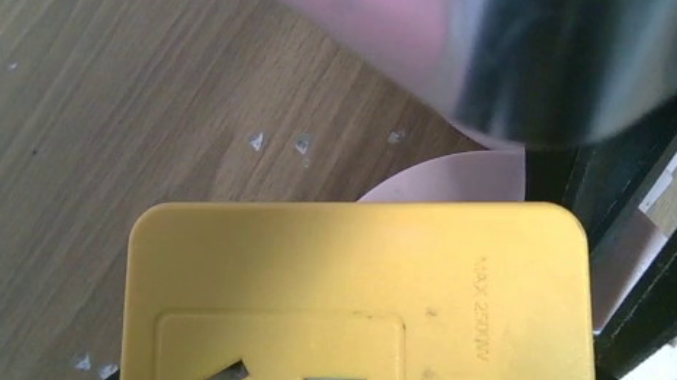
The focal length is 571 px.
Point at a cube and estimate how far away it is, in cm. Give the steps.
Position in the image: (355, 309)
Endpoints: (122, 363), (593, 363)
Apparent size = 593 - 122 = 471 px
True size ≈ 5.8 cm
Depth = focal length * true size / apparent size = 571 * 5.8 / 471 = 7.0 cm
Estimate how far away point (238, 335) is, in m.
0.070
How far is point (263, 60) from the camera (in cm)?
18.5
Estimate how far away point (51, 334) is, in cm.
17.7
